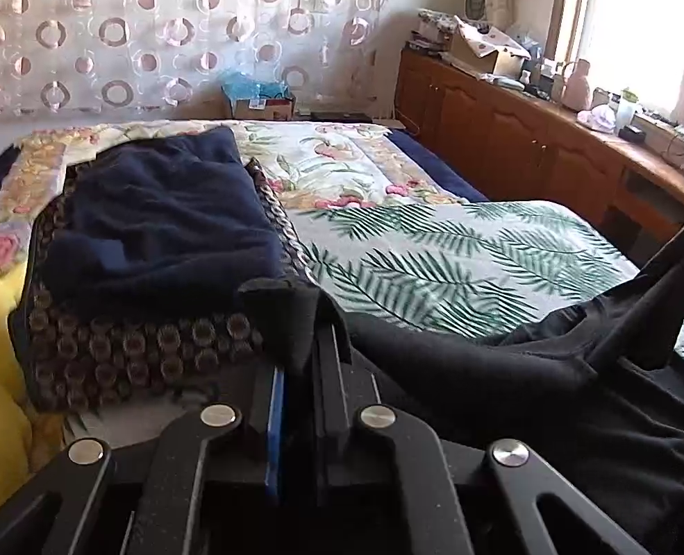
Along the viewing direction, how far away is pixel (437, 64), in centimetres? About 195.3 centimetres from the camera.
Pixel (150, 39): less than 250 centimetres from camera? yes
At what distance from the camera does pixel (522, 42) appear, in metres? Pixel (522, 42) sits about 1.750 metres away.
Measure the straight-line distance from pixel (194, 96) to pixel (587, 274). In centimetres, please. Somewhere around 195.7 centimetres.
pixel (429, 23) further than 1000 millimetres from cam yes
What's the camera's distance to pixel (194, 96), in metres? Maybe 1.891 metres.
